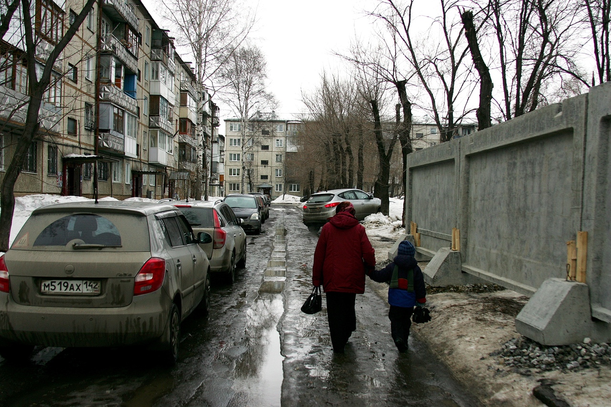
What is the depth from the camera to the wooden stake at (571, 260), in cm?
440.2
